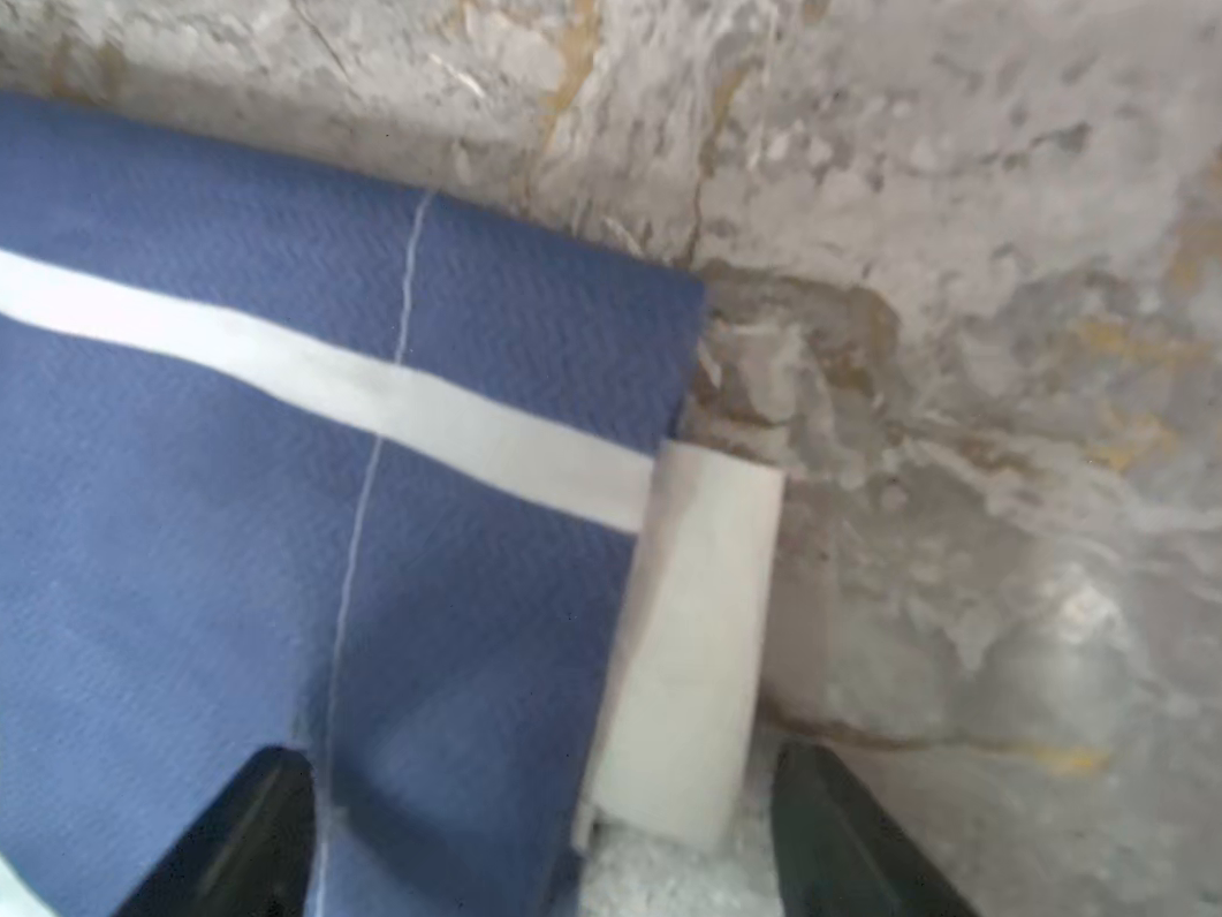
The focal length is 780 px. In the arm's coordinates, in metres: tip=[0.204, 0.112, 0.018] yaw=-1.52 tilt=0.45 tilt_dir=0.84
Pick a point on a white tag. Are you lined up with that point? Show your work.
White tag: at (693, 620)
Where the gripper would land: (566, 791)
Gap right in the picture ≈ 0.014 m
Gap up in the picture ≈ 0.020 m
Picture right, in the arm's axes = (cos(yaw), sin(yaw)) = (cos(-1.52), sin(-1.52)) = (0.051, -0.999)
Picture up, in the arm's axes = (-sin(yaw), cos(yaw)) = (0.999, 0.051)
Move = gap right · picture right + gap up · picture up = 0.014 · (0.051, -0.999) + 0.020 · (0.999, 0.051) = (0.021, -0.013) m
Target = tip + move = (0.204, 0.112) + (0.021, -0.013) = (0.225, 0.099) m
Distance to move = √(0.021² + (-0.013)²) = 0.025 m
Lined up (within 0.02 m)? 0.025 ≥ 0.02, so no
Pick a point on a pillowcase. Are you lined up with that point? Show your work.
Pillowcase: at (144, 505)
Where the gripper would land: (566, 791)
Gap right in the picture ≈ -0.059 m
Gap up in the picture ≈ 0.029 m
Picture right, in the arm's axes = (cos(yaw), sin(yaw)) = (cos(-1.52), sin(-1.52)) = (0.051, -0.999)
Picture up, in the arm's axes = (-sin(yaw), cos(yaw)) = (0.999, 0.051)
Move = gap right · picture right + gap up · picture up = -0.059 · (0.051, -0.999) + 0.029 · (0.999, 0.051) = (0.026, 0.060) m
Target = tip + move = (0.204, 0.112) + (0.026, 0.060) = (0.230, 0.172) m
Distance to move = √(0.026² + 0.060²) = 0.065 m
Lined up (within 0.02 m)? 0.065 ≥ 0.02, so no
